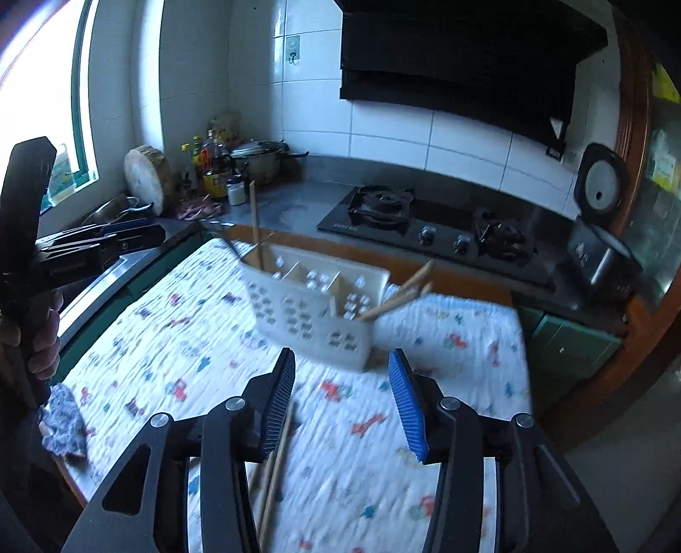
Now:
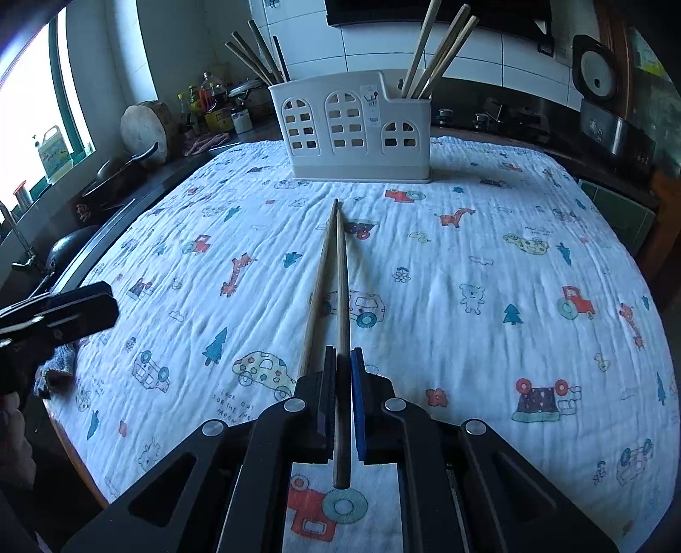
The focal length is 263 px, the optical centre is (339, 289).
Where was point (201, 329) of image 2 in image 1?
hidden
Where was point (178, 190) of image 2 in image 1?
[163, 286]
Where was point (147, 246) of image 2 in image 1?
[136, 361]
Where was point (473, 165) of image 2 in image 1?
[417, 343]
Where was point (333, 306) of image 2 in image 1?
[261, 484]
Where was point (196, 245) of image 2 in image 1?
[175, 389]
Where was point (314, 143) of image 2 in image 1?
[273, 321]
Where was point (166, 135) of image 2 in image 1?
[163, 193]
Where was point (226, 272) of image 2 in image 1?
hidden
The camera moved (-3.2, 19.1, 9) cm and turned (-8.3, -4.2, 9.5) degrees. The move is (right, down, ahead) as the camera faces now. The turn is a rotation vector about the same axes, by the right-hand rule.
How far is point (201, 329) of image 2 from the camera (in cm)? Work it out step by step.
Match in image 1: hidden, so can't triangulate
Depth by eye ≈ 18.7 cm
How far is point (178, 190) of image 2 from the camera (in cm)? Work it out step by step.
Match in image 1: (163, 286)
Lens distortion: too large to triangulate
Depth by eye ≈ 44.6 cm
